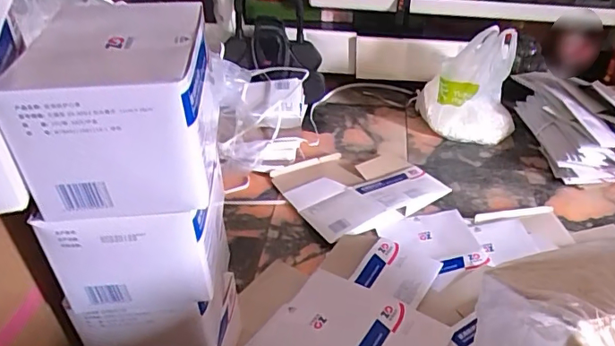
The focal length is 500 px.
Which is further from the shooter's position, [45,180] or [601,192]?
[601,192]

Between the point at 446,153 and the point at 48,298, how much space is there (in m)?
1.223

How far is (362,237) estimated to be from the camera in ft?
4.258

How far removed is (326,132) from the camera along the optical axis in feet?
5.679

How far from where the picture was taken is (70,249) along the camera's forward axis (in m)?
0.683

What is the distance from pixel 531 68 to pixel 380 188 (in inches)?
39.69

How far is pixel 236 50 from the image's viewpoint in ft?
5.732

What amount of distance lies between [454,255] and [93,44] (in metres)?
0.927

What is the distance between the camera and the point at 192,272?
0.722 m

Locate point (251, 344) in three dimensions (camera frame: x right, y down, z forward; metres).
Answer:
(-0.114, 0.364, 1.086)

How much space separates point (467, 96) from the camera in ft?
5.319

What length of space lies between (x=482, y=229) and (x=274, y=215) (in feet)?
1.899

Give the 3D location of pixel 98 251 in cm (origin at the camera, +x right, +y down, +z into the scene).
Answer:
(-26.0, 10.0, 68.5)

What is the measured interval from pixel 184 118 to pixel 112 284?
0.923 feet

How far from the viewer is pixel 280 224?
138.3 centimetres

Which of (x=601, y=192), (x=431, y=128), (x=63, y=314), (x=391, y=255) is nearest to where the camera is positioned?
(x=63, y=314)

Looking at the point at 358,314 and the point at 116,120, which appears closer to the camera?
the point at 116,120

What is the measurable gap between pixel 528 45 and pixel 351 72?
74.1cm

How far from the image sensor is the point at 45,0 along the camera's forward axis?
1.667 metres

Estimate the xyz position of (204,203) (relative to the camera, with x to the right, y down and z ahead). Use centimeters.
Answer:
(-12.7, 4.0, 66.6)

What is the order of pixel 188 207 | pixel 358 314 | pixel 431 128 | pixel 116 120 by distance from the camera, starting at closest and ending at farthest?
pixel 116 120 < pixel 188 207 < pixel 358 314 < pixel 431 128

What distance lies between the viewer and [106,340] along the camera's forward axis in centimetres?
82.1

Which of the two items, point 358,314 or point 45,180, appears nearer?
point 45,180
